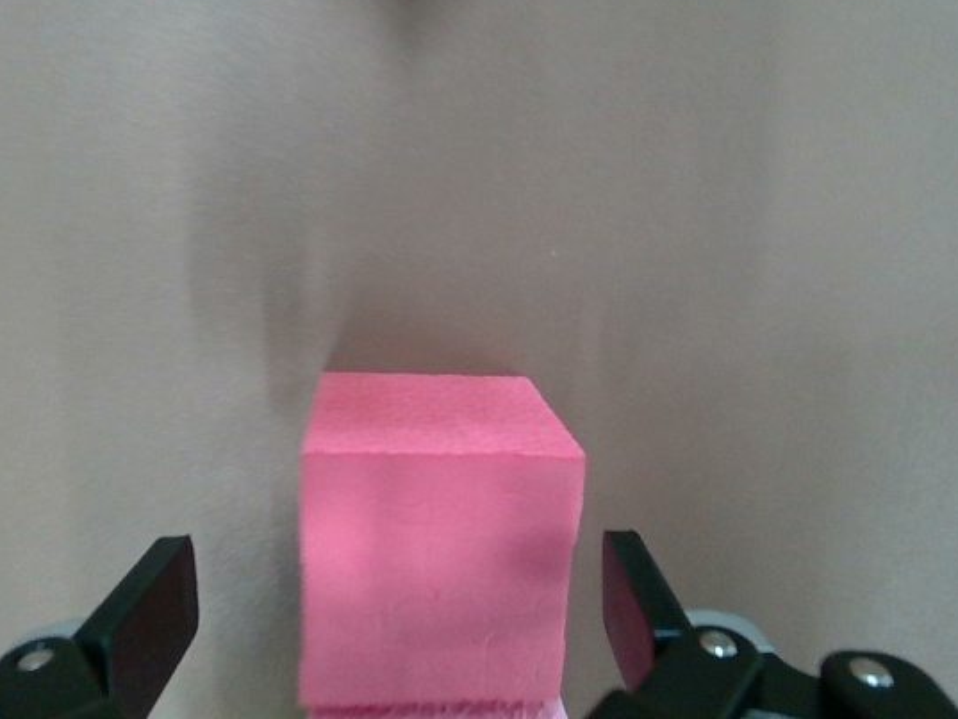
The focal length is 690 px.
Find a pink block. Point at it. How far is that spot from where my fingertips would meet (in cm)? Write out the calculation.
Where the fingertips would meet: pixel (399, 545), depth: about 16.4 cm
Pink block: pixel (443, 482), depth: about 14.0 cm
Forward = object depth - fingertip depth = 14.0 - 16.4 = -2.4 cm
Right of the fingertips: about 1.0 cm
Down from the fingertips: about -2.2 cm
Distance = sqrt(forward^2 + right^2 + down^2) = sqrt((-2.4)^2 + 1.0^2 + (-2.2)^2) = 3.4 cm
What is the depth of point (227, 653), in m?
0.208
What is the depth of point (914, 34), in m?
0.199
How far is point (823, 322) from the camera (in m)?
0.211
